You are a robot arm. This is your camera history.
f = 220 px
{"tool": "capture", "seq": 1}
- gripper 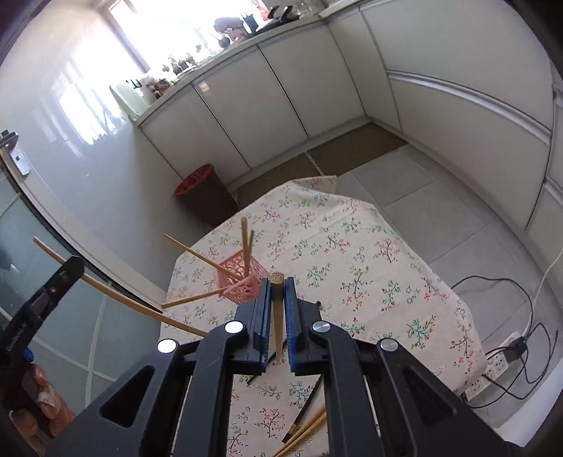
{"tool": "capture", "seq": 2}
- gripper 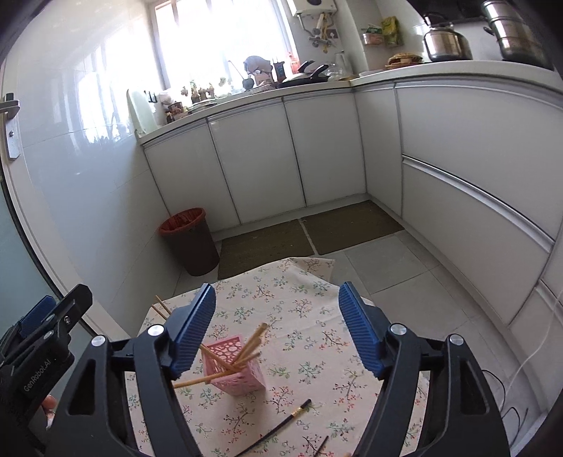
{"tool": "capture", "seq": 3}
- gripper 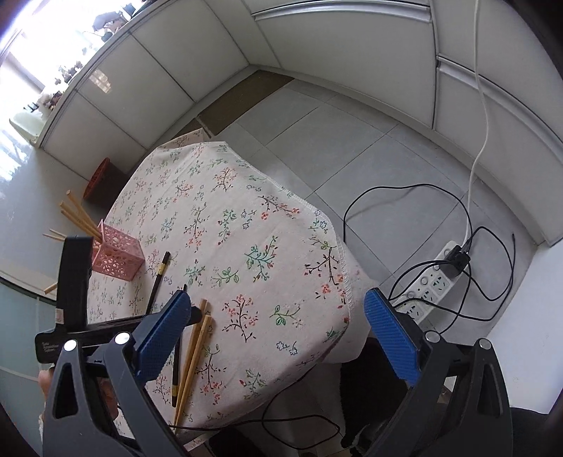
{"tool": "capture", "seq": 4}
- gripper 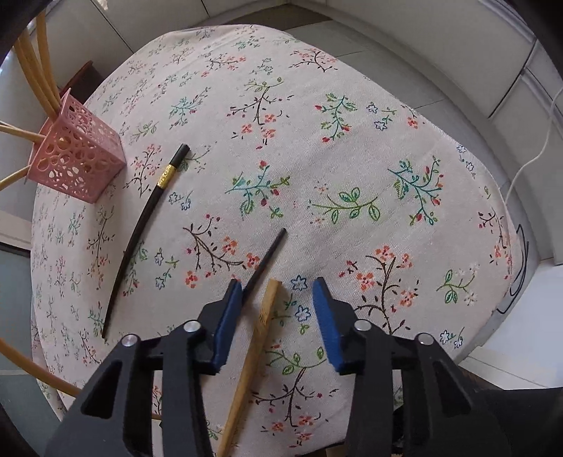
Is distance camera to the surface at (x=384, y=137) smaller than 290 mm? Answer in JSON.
{"value": true}
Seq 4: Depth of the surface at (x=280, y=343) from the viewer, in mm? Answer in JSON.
{"value_mm": 117}
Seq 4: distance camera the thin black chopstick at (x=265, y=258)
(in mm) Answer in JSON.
{"value_mm": 130}
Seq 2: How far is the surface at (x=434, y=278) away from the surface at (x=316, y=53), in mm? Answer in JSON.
{"value_mm": 1692}
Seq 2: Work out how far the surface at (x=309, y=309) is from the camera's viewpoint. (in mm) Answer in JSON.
{"value_mm": 461}
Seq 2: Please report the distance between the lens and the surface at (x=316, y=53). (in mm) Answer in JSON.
{"value_mm": 1237}
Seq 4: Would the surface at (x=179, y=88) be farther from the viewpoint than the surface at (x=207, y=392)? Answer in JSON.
{"value": true}
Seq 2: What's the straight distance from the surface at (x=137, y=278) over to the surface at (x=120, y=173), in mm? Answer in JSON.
{"value_mm": 471}
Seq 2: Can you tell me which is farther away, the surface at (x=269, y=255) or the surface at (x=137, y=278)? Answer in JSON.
{"value": "surface at (x=269, y=255)"}
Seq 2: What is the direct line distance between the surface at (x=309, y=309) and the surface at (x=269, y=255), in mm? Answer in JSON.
{"value_mm": 660}
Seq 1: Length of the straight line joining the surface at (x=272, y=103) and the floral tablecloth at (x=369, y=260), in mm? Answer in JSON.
{"value_mm": 1034}
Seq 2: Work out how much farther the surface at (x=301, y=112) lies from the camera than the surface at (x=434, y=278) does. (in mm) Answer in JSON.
{"value_mm": 308}
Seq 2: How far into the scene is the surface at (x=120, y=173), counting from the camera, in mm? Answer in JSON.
{"value_mm": 751}
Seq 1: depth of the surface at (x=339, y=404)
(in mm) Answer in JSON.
{"value_mm": 42}
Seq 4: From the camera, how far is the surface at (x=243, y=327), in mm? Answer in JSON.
{"value_mm": 124}
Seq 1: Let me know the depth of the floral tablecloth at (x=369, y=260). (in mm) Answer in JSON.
{"value_mm": 367}
